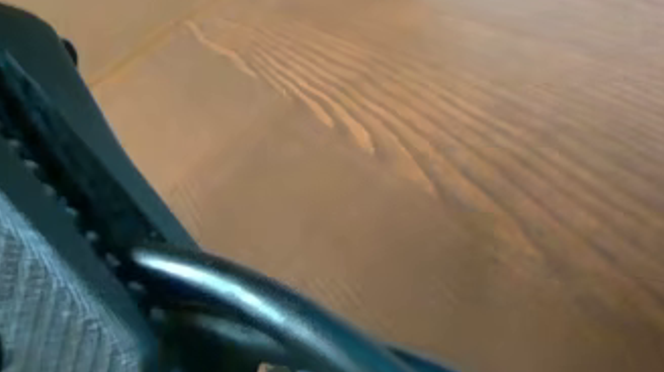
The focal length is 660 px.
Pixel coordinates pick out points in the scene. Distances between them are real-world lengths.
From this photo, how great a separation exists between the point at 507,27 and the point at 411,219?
0.644 ft

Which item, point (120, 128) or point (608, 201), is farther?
point (120, 128)

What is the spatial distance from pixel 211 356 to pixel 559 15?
47.8 cm

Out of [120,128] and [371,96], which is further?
[120,128]

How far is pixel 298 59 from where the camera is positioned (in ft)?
2.05

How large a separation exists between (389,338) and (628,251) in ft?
0.40

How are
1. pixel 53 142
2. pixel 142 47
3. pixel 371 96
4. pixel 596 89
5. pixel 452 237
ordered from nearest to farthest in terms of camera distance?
pixel 53 142
pixel 452 237
pixel 596 89
pixel 371 96
pixel 142 47

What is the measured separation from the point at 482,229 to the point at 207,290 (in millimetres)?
317

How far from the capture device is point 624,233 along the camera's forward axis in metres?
0.33

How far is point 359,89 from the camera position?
1.757ft

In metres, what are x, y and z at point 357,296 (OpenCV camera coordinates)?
(0.014, 0.062, 0.370)

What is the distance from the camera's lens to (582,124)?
0.39m

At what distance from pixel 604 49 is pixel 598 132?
82mm

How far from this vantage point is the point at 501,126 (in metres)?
0.42

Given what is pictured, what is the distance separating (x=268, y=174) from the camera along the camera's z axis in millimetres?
503

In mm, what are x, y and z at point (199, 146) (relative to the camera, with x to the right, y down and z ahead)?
(-120, -36, 586)

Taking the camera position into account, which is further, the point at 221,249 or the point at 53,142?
the point at 221,249

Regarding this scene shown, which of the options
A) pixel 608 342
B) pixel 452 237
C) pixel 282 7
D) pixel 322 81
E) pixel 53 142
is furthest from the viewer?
pixel 282 7

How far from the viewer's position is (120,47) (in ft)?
2.84

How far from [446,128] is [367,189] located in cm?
6.8

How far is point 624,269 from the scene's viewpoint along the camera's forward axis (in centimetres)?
31.0

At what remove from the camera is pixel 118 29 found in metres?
0.85

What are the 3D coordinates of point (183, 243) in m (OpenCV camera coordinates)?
(-0.016, 0.006, 0.071)
